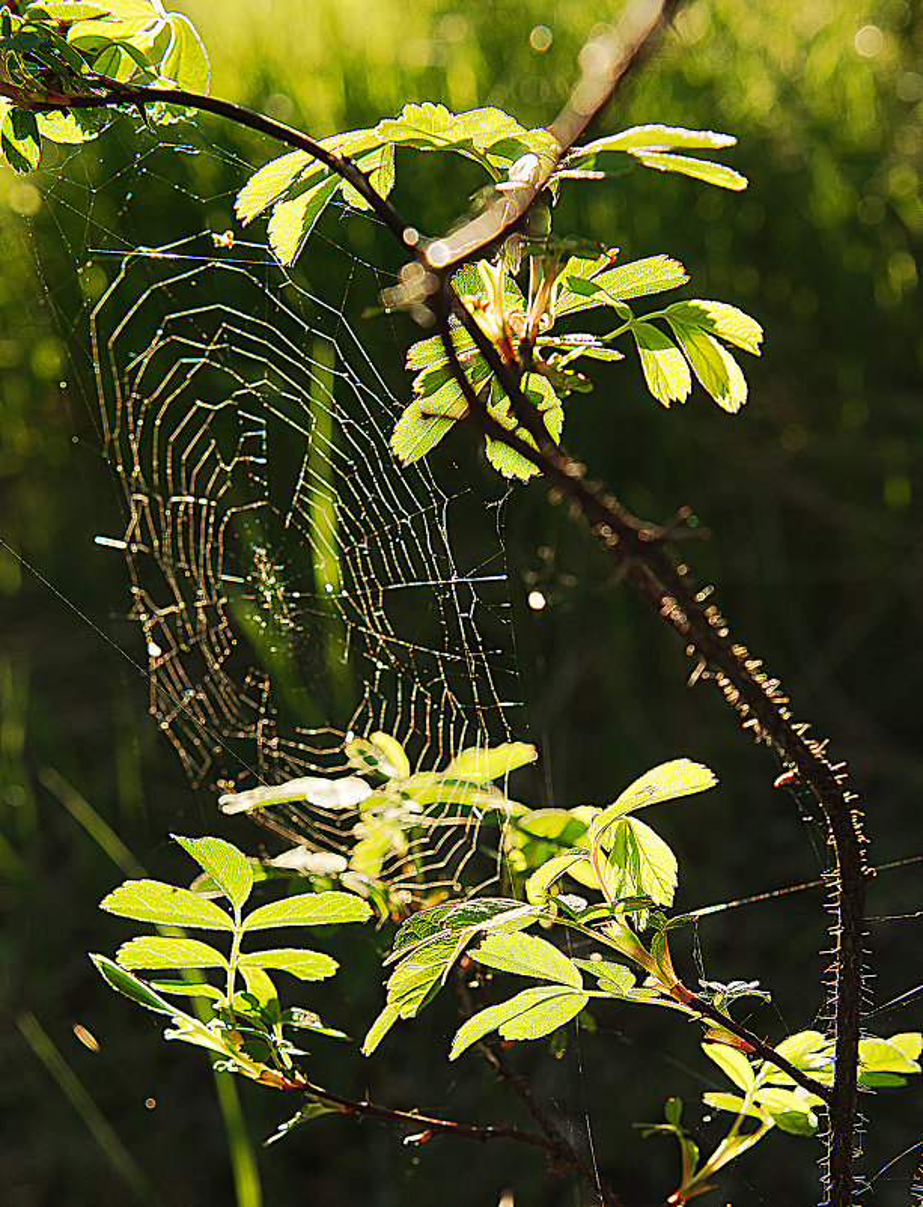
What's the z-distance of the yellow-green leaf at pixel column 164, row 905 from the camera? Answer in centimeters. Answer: 30.1 cm
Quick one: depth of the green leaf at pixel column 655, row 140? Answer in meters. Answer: 0.254 m
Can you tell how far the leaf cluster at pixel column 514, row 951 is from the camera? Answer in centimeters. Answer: 28.0 cm
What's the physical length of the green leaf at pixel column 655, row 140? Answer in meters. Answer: 0.024 m
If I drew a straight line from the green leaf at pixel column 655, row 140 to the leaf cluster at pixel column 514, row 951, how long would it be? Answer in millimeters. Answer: 128 mm
